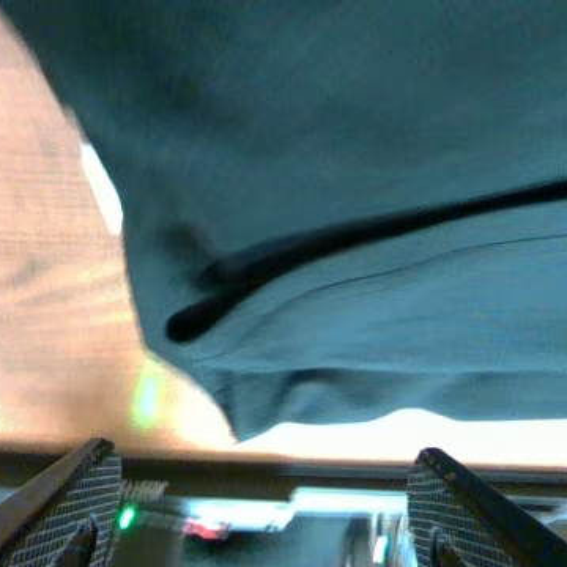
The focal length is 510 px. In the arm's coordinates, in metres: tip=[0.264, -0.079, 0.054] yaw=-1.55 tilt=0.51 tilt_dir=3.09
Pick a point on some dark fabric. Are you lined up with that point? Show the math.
Dark fabric: pixel (300, 123)
Spot straight below the gripper: (277, 209)
Gap right in the image: about 0.005 m
Gap up in the image: about 0.028 m
Image right, in the arm's axes = (cos(yaw), sin(yaw)) = (cos(-1.55), sin(-1.55)) = (0.021, -1.000)
Image up, in the arm's axes = (-sin(yaw), cos(yaw)) = (1.000, 0.021)
Move = gap right * image right + gap up * image up = 0.005 * (0.021, -1.000) + 0.028 * (1.000, 0.021) = (0.028, -0.004) m
New position = tip + move = (0.264, -0.079) + (0.028, -0.004) = (0.292, -0.083) m
Length of the move = sqrt(0.028^2 + (-0.004)^2) = 0.028 m
Lined up (within 0.02 m)? 0.028 >= 0.02, so no
